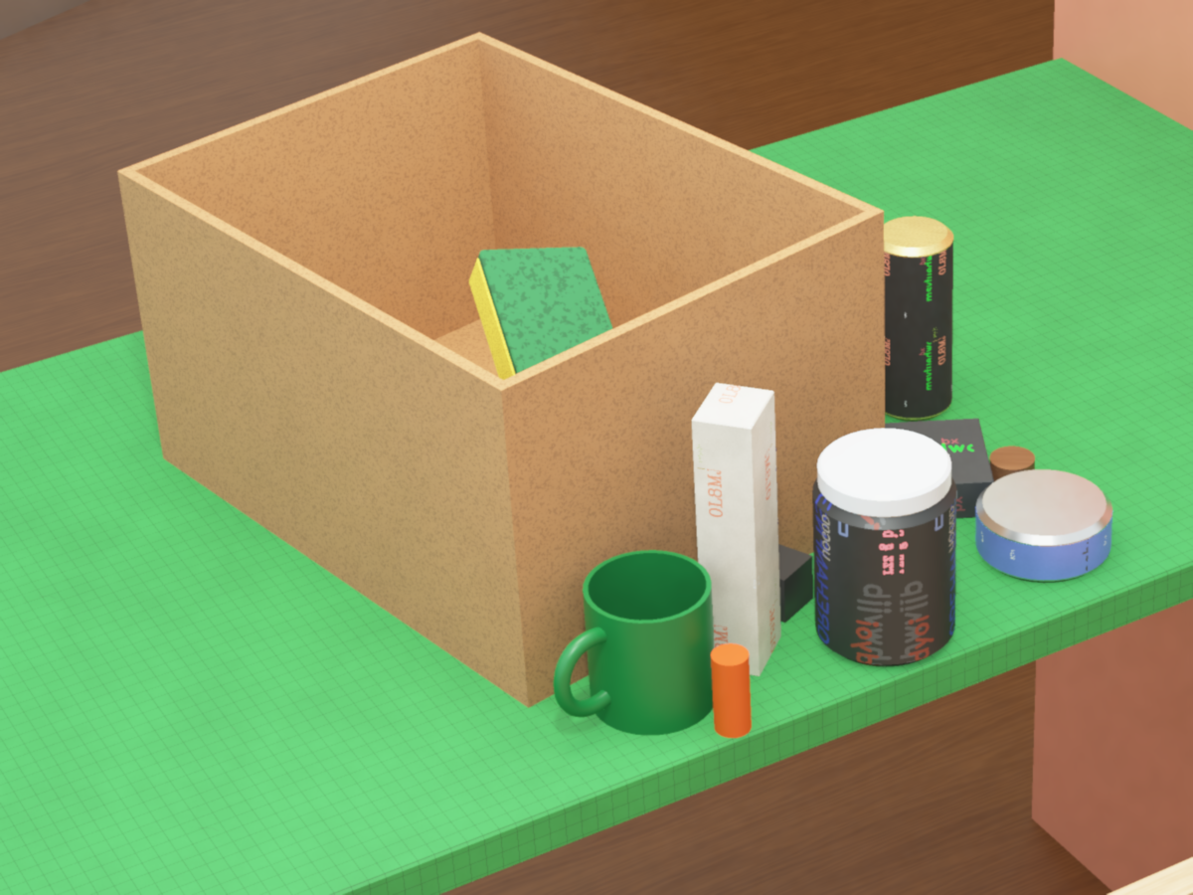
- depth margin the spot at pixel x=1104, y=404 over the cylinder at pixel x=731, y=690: 0.3m.
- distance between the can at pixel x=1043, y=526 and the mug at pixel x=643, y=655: 0.3m.
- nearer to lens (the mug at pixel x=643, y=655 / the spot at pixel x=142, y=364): The mug at pixel x=643, y=655.
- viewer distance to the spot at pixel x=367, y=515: 1.8m.
